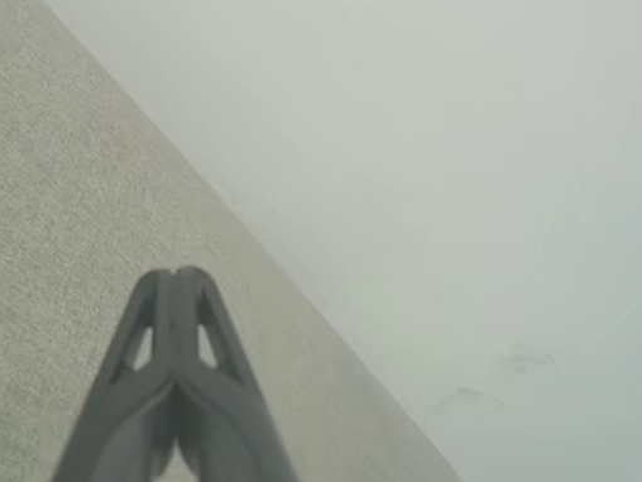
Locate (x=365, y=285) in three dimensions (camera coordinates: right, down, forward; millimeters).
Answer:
(55, 54, 807)

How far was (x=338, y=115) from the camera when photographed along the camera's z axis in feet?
2.186

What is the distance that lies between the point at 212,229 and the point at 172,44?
11.60 inches

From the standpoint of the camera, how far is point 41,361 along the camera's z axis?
206mm

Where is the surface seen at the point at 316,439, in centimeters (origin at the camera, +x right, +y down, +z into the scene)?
(-0.3, 11.4, 36.4)

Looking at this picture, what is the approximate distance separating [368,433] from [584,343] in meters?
0.551

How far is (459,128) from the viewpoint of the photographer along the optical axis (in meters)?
0.689

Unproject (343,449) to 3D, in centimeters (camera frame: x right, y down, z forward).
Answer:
(1.3, 12.8, 39.2)

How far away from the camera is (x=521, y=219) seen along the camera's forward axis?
0.770 meters

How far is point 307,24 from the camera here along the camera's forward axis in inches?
23.84

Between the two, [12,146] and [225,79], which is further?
[225,79]

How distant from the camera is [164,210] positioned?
341 millimetres

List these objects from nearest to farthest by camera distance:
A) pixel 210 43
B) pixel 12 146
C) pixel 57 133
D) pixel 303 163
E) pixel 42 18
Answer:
pixel 12 146, pixel 57 133, pixel 42 18, pixel 210 43, pixel 303 163

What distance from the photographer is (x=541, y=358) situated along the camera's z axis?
3.006 ft

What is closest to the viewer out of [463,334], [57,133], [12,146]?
[12,146]

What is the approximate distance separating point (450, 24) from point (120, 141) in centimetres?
39.7

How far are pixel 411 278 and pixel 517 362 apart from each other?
0.225 m

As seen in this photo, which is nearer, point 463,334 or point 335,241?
point 335,241

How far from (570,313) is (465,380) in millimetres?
166

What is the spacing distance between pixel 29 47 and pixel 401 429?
15.61 inches

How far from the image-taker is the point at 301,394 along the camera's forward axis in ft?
1.233

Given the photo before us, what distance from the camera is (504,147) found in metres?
0.711

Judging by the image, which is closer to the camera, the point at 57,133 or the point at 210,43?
the point at 57,133
